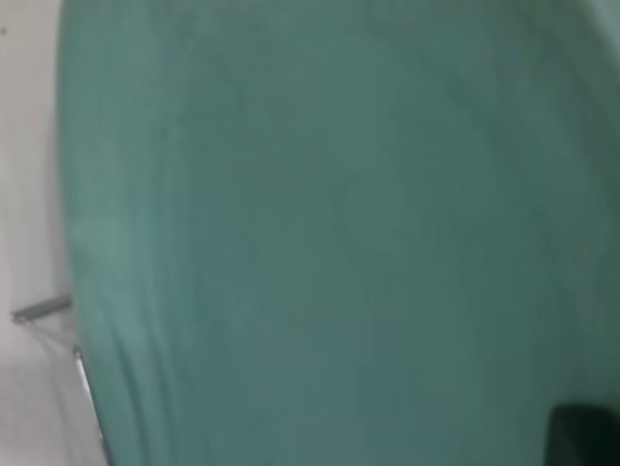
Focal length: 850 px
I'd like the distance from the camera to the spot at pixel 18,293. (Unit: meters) 0.316 m
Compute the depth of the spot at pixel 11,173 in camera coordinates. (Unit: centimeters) 32.2 cm
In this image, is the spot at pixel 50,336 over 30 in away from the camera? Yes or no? No
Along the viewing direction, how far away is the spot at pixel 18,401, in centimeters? 31.1 cm
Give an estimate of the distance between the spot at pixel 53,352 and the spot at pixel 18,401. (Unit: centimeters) 2.1 cm
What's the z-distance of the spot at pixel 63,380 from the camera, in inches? 12.5 in
